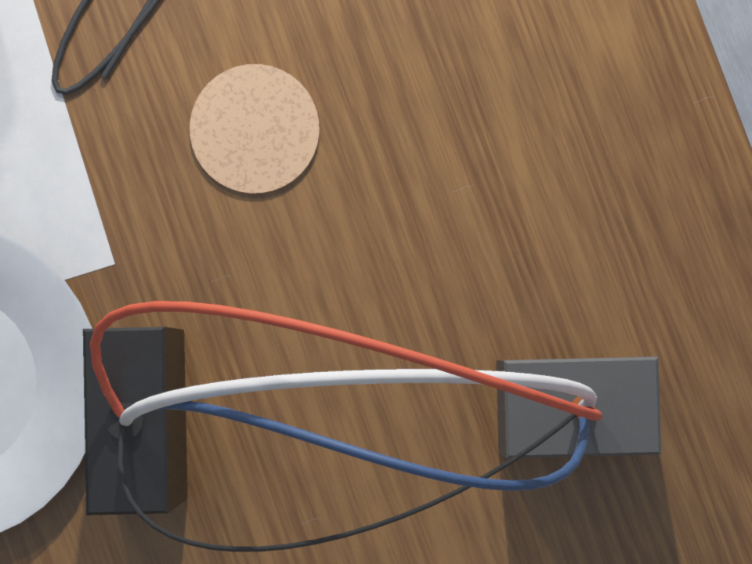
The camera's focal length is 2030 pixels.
Checking: how far is the spot at (x=572, y=281) from my camera right now? Reply in plain English.
Answer:
The camera is separated from the spot at (x=572, y=281) by 1.46 m.
Roughly how far is the spot at (x=109, y=315) from the coaster at (x=254, y=128) in the actual scene? Reply in plain English.
Answer:
Going straight from the spot at (x=109, y=315) to the coaster at (x=254, y=128) covers 0.27 m.
Give me the depth of the coaster at (x=254, y=128). Reply in plain English.
Answer:
The camera is separated from the coaster at (x=254, y=128) by 1.46 m.
does the spot at (x=246, y=32) sit further than 1 m away from the lens
Answer:
yep
Estimate the distance that separates the spot at (x=429, y=291) and the spot at (x=110, y=334). Reply in plain English.
Answer:
From the spot at (x=429, y=291) to the spot at (x=110, y=334) it is 0.26 m.
Can you estimate how far the spot at (x=572, y=281) is from the spot at (x=2, y=507)? Reply in plain English.
Answer:
Going straight from the spot at (x=2, y=507) to the spot at (x=572, y=281) covers 0.44 m.
Please tell me the depth of the spot at (x=109, y=315) as seen from the camera. Reply in plain English.
Answer:
The camera is separated from the spot at (x=109, y=315) by 1.24 m.
Is the spot at (x=156, y=374) more distant from the camera than 2 m?
Answer:
nope
